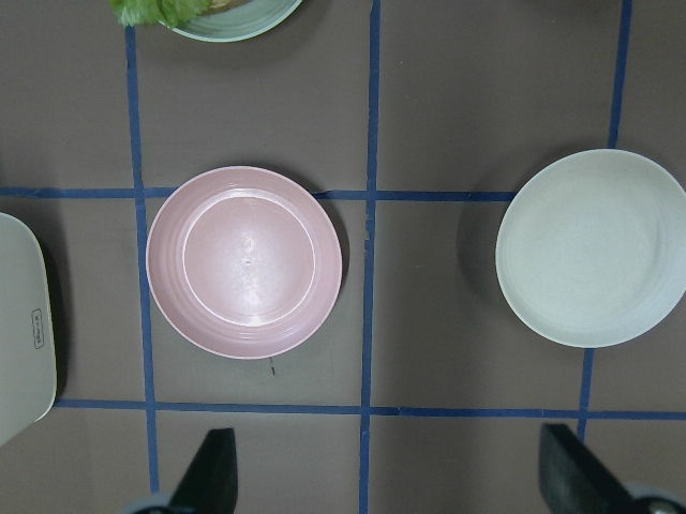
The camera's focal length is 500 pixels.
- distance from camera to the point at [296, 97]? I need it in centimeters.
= 50.0
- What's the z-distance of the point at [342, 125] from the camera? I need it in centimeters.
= 50.5
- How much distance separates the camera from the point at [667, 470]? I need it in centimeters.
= 56.4
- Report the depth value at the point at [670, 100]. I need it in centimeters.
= 49.5
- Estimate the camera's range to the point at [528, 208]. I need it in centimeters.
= 50.4
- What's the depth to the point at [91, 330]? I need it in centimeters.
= 54.7
